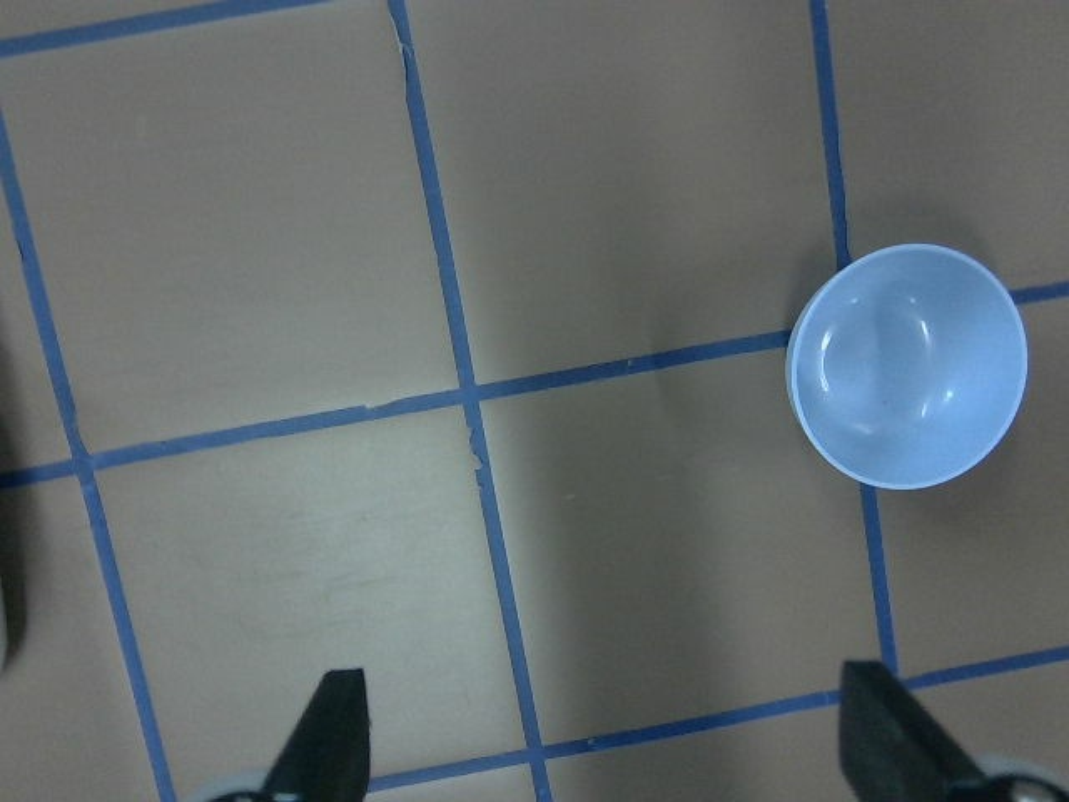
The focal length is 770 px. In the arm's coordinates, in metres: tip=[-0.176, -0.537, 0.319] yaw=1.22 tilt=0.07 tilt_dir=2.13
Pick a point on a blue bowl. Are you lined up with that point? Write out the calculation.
Blue bowl: pixel (907, 351)
Spot straight below the gripper: (542, 465)
Error right in the picture ≈ 0.226 m
Error up in the picture ≈ 0.066 m
Picture right, in the arm's axes = (cos(yaw), sin(yaw)) = (cos(1.22), sin(1.22)) = (0.344, 0.939)
Picture up, in the arm's axes = (-sin(yaw), cos(yaw)) = (-0.939, 0.344)
Move = error right × picture right + error up × picture up = 0.226 × (0.344, 0.939) + 0.066 × (-0.939, 0.344) = (0.016, 0.235) m
Goal = tip + move = (-0.176, -0.537) + (0.016, 0.235) = (-0.160, -0.302) m
Length of the move = √(0.016² + 0.235²) = 0.236 m
Lined up (within 0.02 m)? 0.236 ≥ 0.02, so no
